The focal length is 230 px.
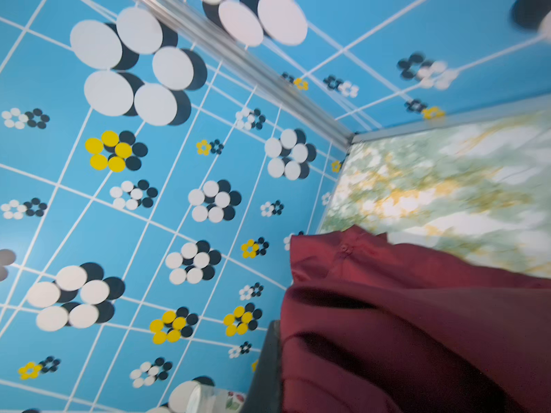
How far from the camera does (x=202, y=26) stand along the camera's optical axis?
0.460 metres

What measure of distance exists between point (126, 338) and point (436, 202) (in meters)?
0.655

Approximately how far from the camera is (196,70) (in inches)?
19.43

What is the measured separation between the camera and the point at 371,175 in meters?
0.492

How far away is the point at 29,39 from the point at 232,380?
0.793 metres

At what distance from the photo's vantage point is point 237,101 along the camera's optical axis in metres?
0.538

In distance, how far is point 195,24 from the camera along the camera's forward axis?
17.95 inches

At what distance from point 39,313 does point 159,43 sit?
0.542m

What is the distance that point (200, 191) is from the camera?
1.748 ft

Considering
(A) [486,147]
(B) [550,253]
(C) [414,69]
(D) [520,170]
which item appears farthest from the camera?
(C) [414,69]

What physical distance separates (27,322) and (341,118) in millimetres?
766

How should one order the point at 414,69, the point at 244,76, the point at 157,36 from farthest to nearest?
the point at 244,76, the point at 157,36, the point at 414,69

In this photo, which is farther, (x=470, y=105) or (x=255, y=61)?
(x=255, y=61)

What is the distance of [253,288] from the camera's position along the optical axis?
616 mm

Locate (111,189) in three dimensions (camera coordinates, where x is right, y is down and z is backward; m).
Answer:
(-0.327, -0.033, -0.462)

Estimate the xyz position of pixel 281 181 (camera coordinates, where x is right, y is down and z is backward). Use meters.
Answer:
(0.017, -0.064, -0.610)

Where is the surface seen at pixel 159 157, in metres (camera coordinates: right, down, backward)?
(-0.245, -0.098, -0.490)

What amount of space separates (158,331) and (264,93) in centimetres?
58.1

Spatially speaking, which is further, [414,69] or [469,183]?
[414,69]

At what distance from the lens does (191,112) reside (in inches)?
19.79

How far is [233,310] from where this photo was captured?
0.600m

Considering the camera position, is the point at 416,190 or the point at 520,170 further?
the point at 416,190

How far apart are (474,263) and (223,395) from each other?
47.2 centimetres
